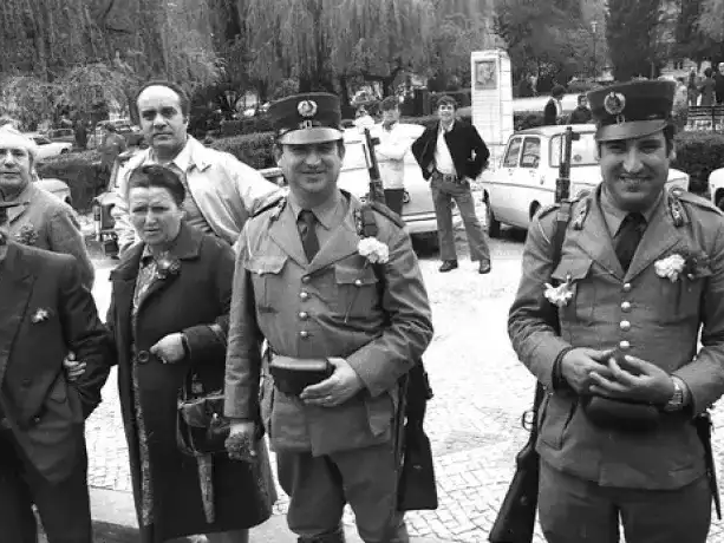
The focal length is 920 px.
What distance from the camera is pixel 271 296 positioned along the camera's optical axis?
3.32m

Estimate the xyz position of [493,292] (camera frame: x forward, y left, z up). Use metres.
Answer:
(9.47, -1.35, -0.21)

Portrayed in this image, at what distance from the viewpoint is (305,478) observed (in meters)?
3.37

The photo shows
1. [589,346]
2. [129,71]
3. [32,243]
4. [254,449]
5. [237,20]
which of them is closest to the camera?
[589,346]

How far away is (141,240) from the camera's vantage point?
3.94m

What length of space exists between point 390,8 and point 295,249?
24595 mm

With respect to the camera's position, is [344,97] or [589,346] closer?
[589,346]

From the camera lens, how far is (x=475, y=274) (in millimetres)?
10355

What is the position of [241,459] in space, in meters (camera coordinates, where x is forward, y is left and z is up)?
(3.61, 0.47, -0.74)

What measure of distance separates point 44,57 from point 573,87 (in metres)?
40.3

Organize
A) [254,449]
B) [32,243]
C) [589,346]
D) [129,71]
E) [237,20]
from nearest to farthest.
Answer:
[589,346], [254,449], [32,243], [129,71], [237,20]

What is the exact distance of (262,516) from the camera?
396cm

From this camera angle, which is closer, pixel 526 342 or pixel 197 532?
pixel 526 342

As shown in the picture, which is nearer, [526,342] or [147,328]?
[526,342]

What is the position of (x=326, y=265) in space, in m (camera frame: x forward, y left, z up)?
(3.27, 0.13, 0.02)

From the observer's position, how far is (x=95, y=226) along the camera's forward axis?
1480cm

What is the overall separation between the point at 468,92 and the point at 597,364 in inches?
1545

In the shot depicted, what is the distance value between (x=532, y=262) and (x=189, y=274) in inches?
56.3

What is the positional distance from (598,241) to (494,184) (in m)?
9.84

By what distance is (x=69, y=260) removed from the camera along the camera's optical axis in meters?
3.87

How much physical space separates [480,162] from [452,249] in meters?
1.08

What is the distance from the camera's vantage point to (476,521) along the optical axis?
4479mm

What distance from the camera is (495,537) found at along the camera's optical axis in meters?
3.37
